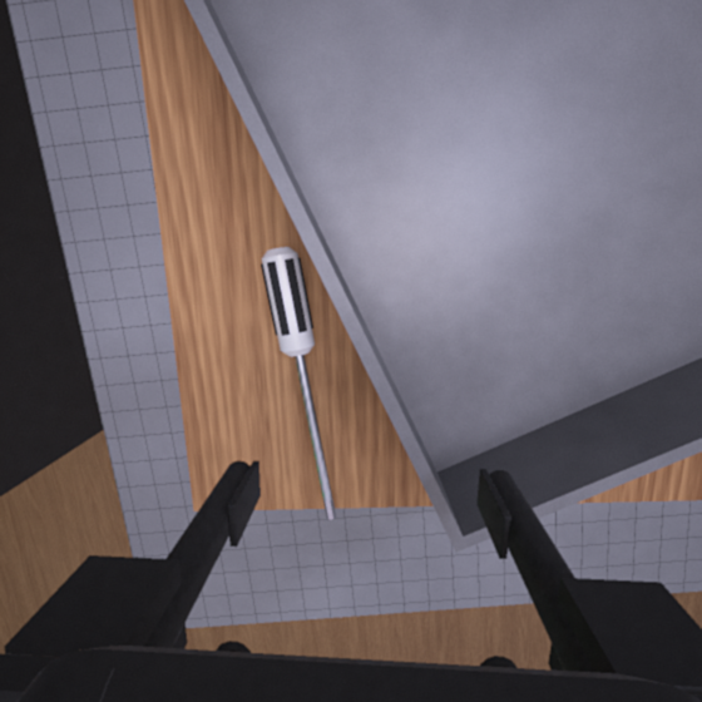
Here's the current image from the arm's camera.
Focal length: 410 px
For a straight-on approach to point (509, 26), what lateral and vertical repositioning does the gripper need first? [cm] -> 5.3 to the right, 15.5 up
Compute the displacement from the fingertips to the screwdriver in the end-effector frame. [cm] -> 3.1 to the left, 3.4 up, 5.2 forward
Tell me the sideways offset of point (415, 58) relative to the end effector. [cm] -> 1.7 to the right
Give the horizontal offset in the image from the fingertips to point (384, 208). [cm] -> 0.5 to the right
For alignment with point (384, 208), how much vertical motion in the tool frame does the gripper need? [cm] -> 8.8 up
What is the vertical displacement of point (415, 58) from the gripper axis in the end effector's frame? [cm] -> 14.4 up
Point (415, 58): still ahead of the fingertips after they advance 10 cm in the direction they face? -> No.
